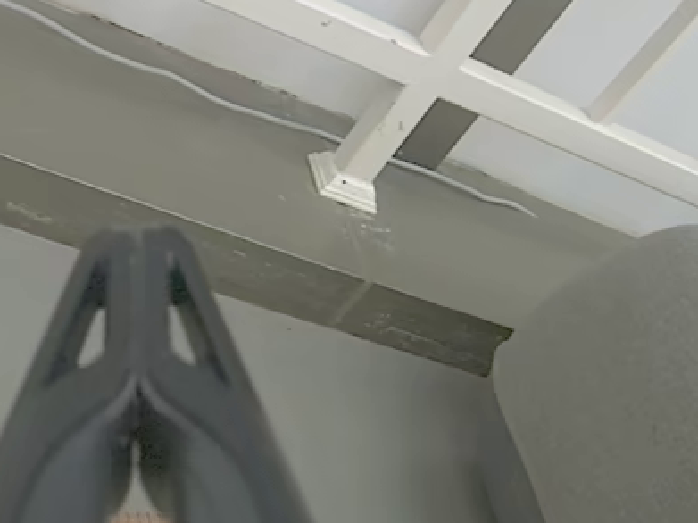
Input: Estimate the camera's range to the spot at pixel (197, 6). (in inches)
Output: The depth is 41.5 in.
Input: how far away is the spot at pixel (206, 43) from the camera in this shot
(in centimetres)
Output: Close to 108.9 cm.
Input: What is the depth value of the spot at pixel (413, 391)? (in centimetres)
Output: 94.0 cm.
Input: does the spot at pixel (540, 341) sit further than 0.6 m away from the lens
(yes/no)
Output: yes
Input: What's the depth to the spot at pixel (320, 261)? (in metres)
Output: About 0.876 m.
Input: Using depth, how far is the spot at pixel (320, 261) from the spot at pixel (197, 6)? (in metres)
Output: I get 0.393 m.
